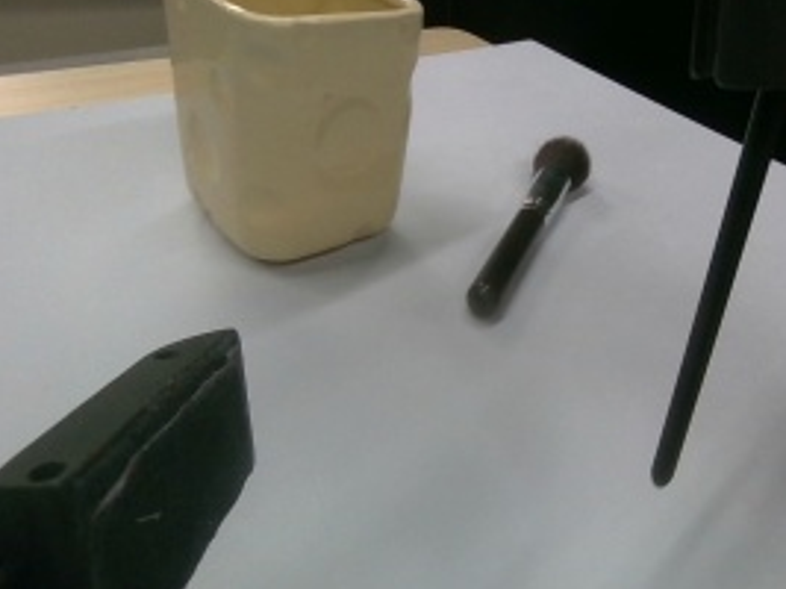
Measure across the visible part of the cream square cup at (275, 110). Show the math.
True size ~ 9.6 cm
Edge pixels: (178, 110), (410, 110)
Size in the image = 410 - 178 = 232 px
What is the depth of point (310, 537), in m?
0.19
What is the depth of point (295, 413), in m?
0.23
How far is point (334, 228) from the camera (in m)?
0.28
